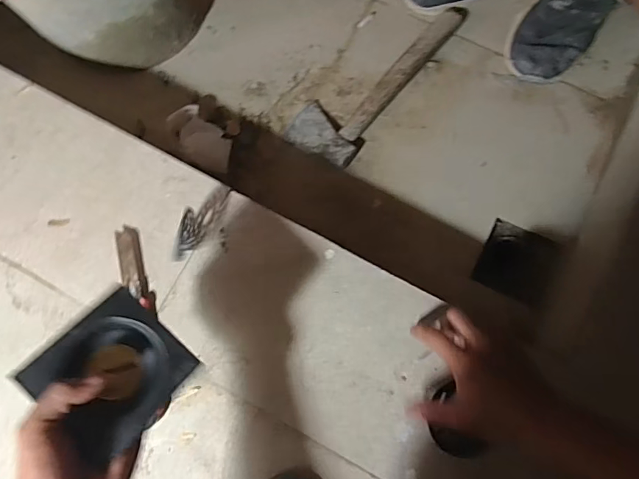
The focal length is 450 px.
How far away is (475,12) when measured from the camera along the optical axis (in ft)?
2.31

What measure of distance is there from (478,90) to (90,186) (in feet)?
1.85

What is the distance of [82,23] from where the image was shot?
1.839ft

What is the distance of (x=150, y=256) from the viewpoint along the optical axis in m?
0.53

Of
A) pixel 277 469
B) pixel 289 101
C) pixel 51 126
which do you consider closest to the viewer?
pixel 277 469

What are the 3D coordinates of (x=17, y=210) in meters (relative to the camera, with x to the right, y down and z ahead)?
(-0.363, -0.036, 0.539)

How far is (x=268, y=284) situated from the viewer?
20.47 inches

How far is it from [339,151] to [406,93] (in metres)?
0.16

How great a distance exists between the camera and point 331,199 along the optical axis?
0.65 metres

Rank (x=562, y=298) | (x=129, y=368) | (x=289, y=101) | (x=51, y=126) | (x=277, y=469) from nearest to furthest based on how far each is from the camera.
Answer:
(x=129, y=368) < (x=277, y=469) < (x=51, y=126) < (x=562, y=298) < (x=289, y=101)

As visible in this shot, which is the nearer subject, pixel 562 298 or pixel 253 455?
pixel 253 455

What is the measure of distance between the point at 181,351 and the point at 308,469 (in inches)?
8.46

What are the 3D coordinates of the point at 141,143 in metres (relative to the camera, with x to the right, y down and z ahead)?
(-0.220, -0.120, 0.548)

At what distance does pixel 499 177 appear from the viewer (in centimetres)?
66.2

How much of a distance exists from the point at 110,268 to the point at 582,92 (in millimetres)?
701

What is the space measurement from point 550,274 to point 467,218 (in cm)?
13.5

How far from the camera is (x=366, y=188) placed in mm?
651

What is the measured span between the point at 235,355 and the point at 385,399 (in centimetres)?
17.0

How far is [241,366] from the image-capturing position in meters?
0.51

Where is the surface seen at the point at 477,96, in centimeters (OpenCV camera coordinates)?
(24.3, -22.2, 67.4)

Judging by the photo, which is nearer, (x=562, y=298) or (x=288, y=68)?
(x=562, y=298)

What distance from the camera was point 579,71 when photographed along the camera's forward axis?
0.67 m

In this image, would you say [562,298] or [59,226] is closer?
[59,226]
